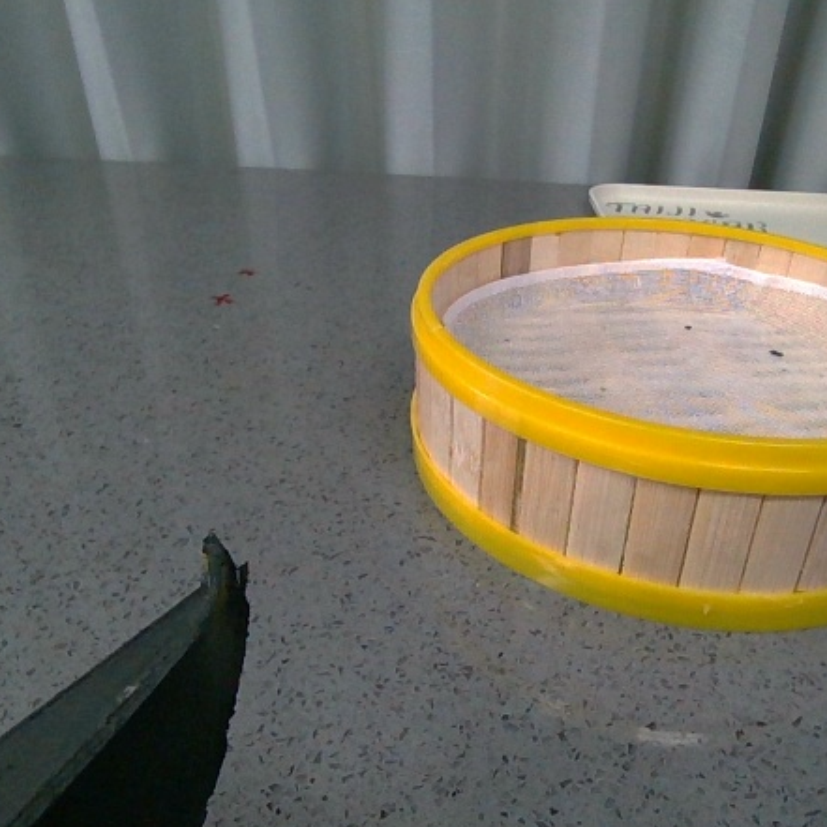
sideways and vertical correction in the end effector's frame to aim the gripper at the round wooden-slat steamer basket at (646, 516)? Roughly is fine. Right by 38 millimeters and down by 57 millimeters.
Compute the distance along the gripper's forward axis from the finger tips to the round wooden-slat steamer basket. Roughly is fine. 99 millimeters.
